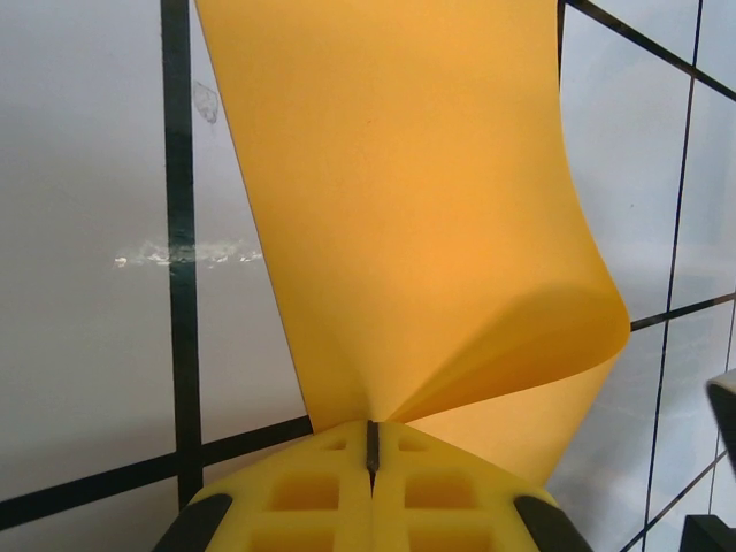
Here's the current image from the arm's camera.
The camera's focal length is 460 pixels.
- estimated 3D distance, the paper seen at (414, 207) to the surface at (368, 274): 0.018 m
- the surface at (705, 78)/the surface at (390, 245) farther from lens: the surface at (705, 78)
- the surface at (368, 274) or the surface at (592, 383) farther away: the surface at (592, 383)
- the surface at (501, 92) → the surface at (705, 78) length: 0.142 m
